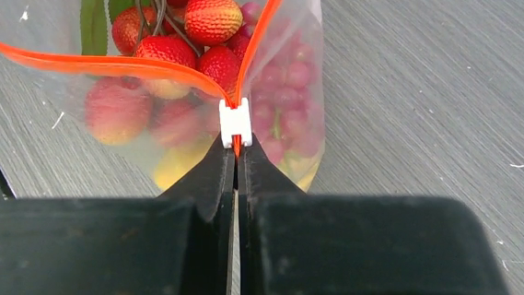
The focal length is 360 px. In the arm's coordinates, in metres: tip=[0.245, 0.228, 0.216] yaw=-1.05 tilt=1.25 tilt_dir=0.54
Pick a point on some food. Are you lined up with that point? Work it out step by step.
Food: pixel (213, 14)
Going straight down, the gripper lands at: (236, 137)
Error right in the picture ≈ -0.018 m
Error up in the picture ≈ 0.092 m
Picture right, in the arm's axes = (cos(yaw), sin(yaw)) = (cos(-1.05), sin(-1.05)) = (0.498, -0.867)
Picture up, in the arm's axes = (-sin(yaw), cos(yaw)) = (0.867, 0.498)
Move = error right × picture right + error up × picture up = -0.018 × (0.498, -0.867) + 0.092 × (0.867, 0.498) = (0.071, 0.061) m
Target = tip + move = (0.245, 0.228) + (0.071, 0.061) = (0.316, 0.289) m
Length of the move = √(0.071² + 0.061²) = 0.094 m
Lined up (within 0.02 m)? 0.094 ≥ 0.02, so no
